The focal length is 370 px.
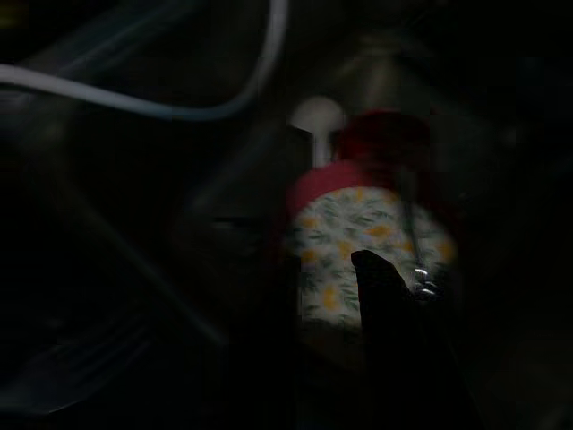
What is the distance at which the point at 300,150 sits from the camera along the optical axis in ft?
1.41

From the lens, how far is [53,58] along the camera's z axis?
0.24 meters

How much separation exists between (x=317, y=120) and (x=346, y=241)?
14.7cm

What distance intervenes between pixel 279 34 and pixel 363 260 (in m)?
0.31

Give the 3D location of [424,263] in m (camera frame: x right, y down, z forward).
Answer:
(0.129, 0.045, 0.345)

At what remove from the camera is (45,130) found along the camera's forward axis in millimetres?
227

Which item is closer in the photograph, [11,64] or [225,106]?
[11,64]

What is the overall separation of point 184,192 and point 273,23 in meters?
0.18

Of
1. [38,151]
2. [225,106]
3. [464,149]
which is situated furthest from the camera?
[464,149]

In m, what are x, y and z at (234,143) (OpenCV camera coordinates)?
(-0.061, -0.080, 0.398)

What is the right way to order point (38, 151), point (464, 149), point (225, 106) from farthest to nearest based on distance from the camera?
point (464, 149)
point (225, 106)
point (38, 151)

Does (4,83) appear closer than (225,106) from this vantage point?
Yes

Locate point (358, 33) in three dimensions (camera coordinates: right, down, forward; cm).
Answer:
(9.3, -24.7, 48.5)

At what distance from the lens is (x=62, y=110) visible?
0.770 feet

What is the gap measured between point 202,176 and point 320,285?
16.5cm

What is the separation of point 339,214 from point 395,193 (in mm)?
62

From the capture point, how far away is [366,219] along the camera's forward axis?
0.37m

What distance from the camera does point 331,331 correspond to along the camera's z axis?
0.32 meters

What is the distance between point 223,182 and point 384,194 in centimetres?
17.3

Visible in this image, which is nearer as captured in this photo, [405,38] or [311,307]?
[311,307]

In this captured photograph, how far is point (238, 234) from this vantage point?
38.4 cm

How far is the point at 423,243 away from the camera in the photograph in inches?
13.92

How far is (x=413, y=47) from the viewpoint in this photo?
1.614ft
